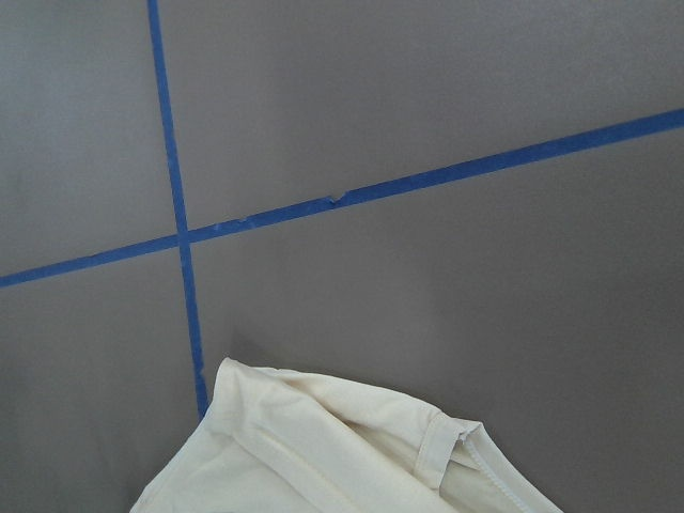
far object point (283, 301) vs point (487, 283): point (283, 301)
